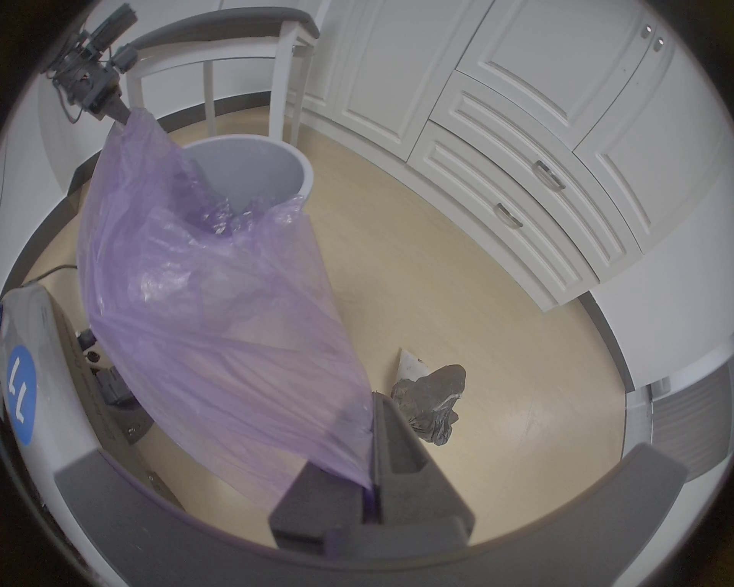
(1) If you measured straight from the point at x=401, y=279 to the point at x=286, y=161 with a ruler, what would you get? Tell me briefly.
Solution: About 35 cm, straight-line.
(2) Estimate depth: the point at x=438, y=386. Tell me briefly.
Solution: That's 23 cm.
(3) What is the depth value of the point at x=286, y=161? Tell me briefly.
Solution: Approximately 22 cm.
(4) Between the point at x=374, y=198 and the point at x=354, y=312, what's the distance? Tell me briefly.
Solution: Straight line: 41 cm.
